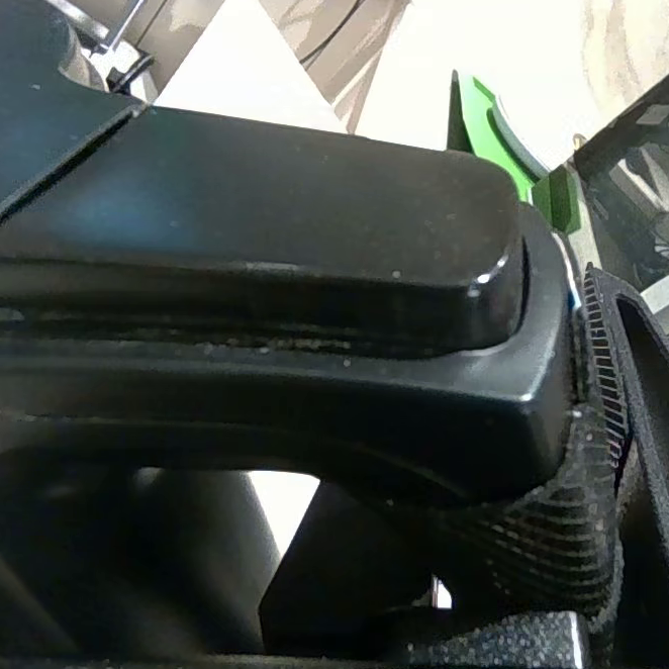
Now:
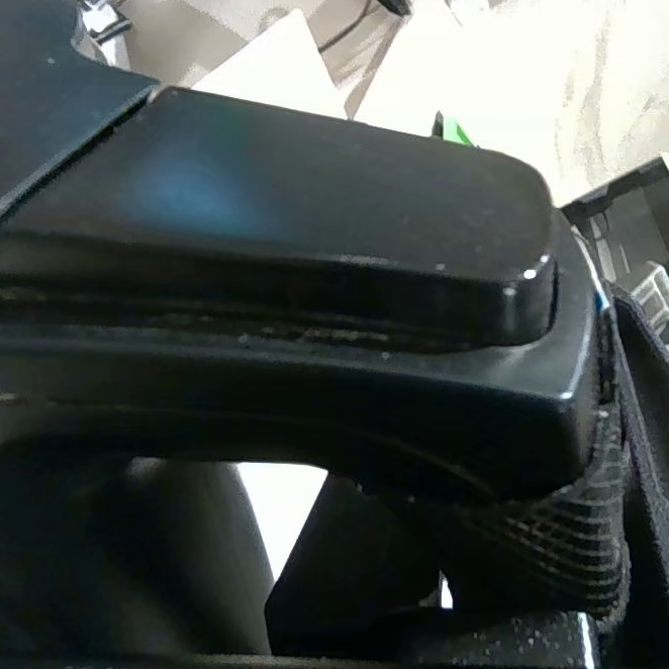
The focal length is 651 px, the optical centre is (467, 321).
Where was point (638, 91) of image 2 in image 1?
[663, 2]
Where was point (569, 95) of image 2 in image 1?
[591, 24]
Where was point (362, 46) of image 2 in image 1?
[370, 25]
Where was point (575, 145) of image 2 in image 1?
[607, 74]
